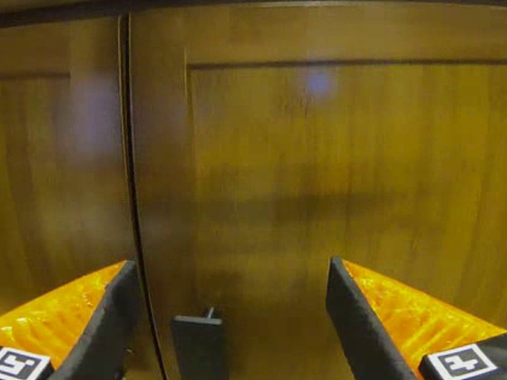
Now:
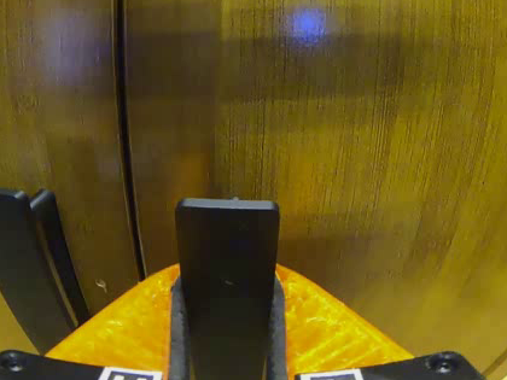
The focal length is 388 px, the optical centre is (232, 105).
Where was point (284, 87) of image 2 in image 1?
[234, 253]
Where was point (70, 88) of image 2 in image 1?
[110, 247]
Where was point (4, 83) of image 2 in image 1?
[67, 238]
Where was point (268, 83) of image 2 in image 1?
[225, 251]
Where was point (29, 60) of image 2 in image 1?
[83, 228]
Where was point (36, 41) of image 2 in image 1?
[87, 219]
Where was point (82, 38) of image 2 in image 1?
[116, 222]
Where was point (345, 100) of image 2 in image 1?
[271, 260]
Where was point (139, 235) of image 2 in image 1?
[154, 324]
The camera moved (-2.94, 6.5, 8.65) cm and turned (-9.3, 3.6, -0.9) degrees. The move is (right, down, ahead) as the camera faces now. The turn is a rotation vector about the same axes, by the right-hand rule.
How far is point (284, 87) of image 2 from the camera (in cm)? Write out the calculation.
In image 1: (234, 253)
Lens distortion: too large to triangulate
Estimated depth: about 12.3 cm
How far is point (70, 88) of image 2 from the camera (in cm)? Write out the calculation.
In image 1: (110, 247)
Lens distortion: too large to triangulate
Estimated depth: about 12.5 cm
